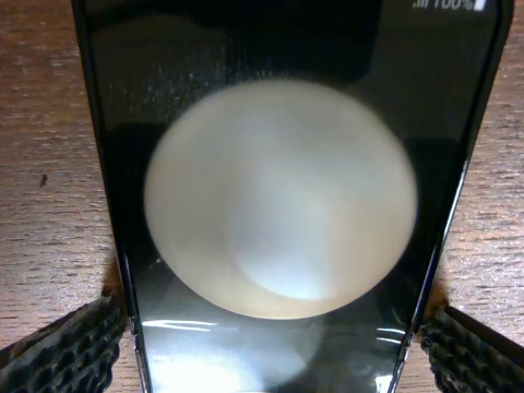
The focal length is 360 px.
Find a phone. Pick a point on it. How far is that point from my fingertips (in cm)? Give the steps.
Where the fingertips would meet: at (277, 322), depth: about 9.5 cm
Phone: at (407, 52), depth: about 6.6 cm
Ahead = object depth - fingertip depth = 6.6 - 9.5 = -2.9 cm
Right of the fingertips: about 2.4 cm
Down from the fingertips: about -6.1 cm
Straight-line distance = sqrt(ahead^2 + right^2 + down^2) = sqrt((-2.9)^2 + 2.4^2 + (-6.1)^2) = 7.2 cm
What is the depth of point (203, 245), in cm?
8.1
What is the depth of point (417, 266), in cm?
8.7
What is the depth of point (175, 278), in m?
0.088
